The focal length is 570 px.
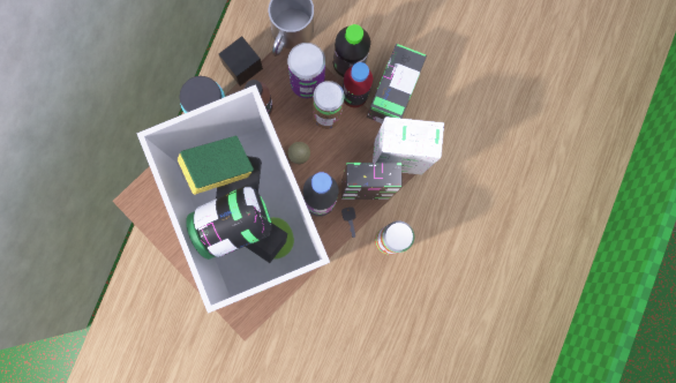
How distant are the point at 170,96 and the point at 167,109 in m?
0.044

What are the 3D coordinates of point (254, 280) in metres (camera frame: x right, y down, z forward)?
(-0.158, 0.169, 1.074)

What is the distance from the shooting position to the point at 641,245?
971mm

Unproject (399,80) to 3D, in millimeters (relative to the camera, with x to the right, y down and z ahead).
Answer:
(111, -202, 1066)

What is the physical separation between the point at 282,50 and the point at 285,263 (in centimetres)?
41.1

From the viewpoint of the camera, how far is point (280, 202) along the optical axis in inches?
43.18

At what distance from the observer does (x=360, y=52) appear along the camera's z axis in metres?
1.037

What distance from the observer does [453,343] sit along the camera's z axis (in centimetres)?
107.9

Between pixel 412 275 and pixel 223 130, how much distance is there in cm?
44.3

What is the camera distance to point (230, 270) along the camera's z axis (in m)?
1.074

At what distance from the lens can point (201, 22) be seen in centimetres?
181.9

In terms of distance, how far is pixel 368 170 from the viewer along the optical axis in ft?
3.109

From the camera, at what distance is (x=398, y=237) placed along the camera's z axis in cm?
96.7

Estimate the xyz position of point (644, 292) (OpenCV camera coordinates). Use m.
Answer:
(0.480, 0.159, 0.927)

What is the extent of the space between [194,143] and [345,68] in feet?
1.032

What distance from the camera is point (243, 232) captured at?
867 mm
